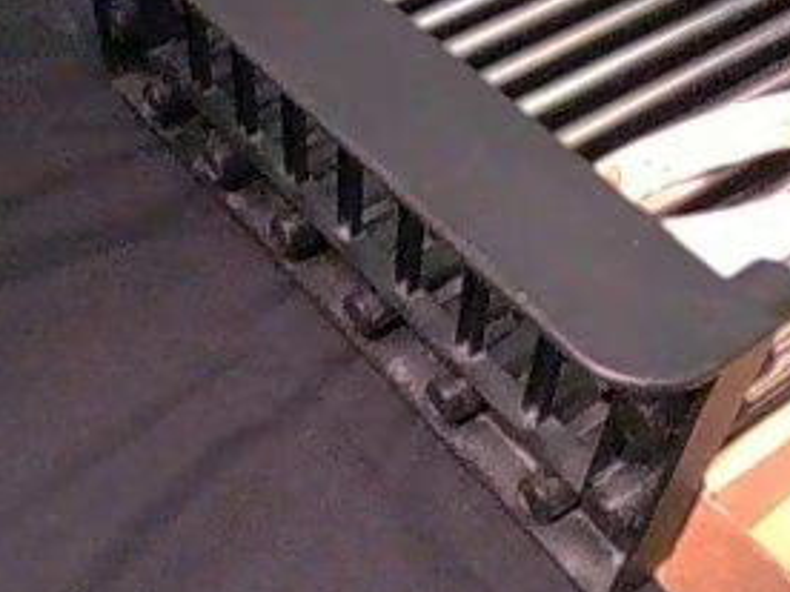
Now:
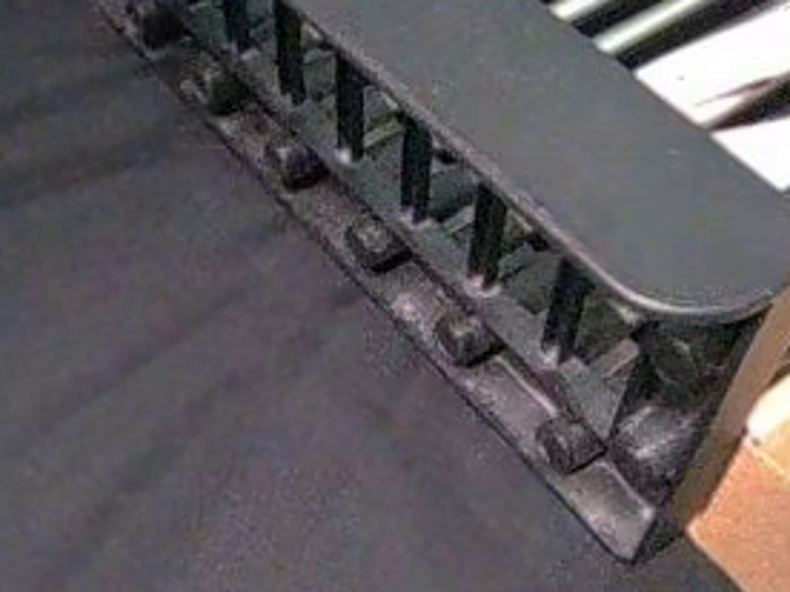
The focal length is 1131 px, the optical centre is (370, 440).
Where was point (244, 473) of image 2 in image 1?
[251, 520]
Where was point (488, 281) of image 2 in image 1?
[474, 348]
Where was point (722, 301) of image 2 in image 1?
[676, 374]
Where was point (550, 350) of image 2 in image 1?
[530, 410]
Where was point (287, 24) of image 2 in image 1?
[292, 113]
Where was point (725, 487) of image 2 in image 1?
[687, 537]
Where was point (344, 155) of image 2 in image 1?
[343, 231]
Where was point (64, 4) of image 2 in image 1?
[85, 85]
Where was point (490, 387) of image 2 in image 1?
[476, 443]
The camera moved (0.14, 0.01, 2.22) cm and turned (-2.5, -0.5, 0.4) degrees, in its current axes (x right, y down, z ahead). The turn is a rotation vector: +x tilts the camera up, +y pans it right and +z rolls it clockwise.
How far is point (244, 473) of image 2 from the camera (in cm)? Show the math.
Same point in image 1: (251, 520)
Lens distortion: small
Corrected for the turn = (251, 520) rotated by (2.5, 0.5, -0.4) degrees = (262, 471)
Disparity in x = 262 - 244 = 18 px
Pixels from centre = 262 - 370 = -108 px
Depth = (focal length * move right - pixels from centre * move ahead) / disparity = (1131 * 0.14 - (-108) * 2.22) / 18 = (158.34 - (-239.76)) / 18 = 398.1 / 18 = 22.1 cm
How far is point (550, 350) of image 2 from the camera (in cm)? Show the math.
Same point in image 1: (530, 410)
Lens distortion: small
Corrected for the turn = (530, 410) rotated by (2.5, 0.5, -0.4) degrees = (540, 359)
Disparity in x = 540 - 550 = -10 px
Pixels from centre = 540 - 370 = 170 px
Depth = (focal length * move right - pixels from centre * move ahead) / disparity = (1131 * 0.14 - 170 * 2.22) / (-10) = (158.34 - 377.4) / (-10) = -219.06 / (-10) = 21.9 cm
